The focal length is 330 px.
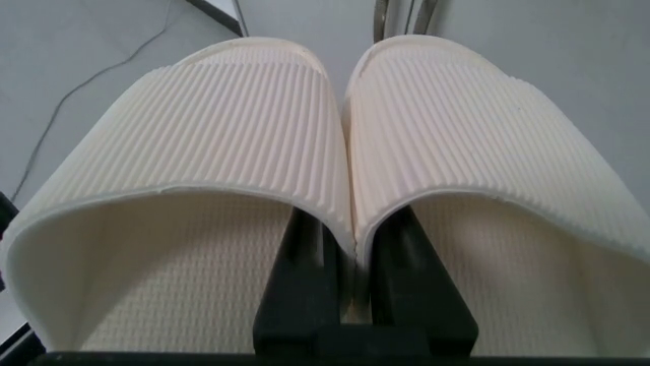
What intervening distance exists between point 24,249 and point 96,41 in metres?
1.508

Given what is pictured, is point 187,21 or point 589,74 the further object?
point 187,21

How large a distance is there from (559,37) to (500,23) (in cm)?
4.3

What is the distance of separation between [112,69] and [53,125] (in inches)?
11.19

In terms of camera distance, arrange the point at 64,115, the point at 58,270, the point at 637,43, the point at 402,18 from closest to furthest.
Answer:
the point at 58,270, the point at 637,43, the point at 402,18, the point at 64,115

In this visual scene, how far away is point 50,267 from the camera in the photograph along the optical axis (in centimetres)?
10.2

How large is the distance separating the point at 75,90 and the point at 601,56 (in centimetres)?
148.2

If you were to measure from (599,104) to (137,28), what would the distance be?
57.61 inches

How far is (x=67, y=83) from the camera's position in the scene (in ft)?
3.952

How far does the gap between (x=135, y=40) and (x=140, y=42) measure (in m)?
0.024

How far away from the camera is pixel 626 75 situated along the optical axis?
0.227 m

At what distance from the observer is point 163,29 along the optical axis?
124.3 cm

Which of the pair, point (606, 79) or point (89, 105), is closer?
point (606, 79)

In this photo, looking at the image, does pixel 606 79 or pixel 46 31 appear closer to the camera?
pixel 606 79

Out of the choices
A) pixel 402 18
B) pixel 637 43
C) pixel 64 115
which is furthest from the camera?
pixel 64 115

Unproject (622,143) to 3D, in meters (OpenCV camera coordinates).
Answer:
(0.243, -0.031, 0.262)

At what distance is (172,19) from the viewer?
4.113ft

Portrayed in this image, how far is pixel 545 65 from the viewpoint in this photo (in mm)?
256

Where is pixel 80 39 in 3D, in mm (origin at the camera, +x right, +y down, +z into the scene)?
(-936, -553, 1262)

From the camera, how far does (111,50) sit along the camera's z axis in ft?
4.050

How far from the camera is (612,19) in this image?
0.209 metres

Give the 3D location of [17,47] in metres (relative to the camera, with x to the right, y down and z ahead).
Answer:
(-1.184, -0.523, 1.270)

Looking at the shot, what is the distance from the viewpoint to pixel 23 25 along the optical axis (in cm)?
130.1
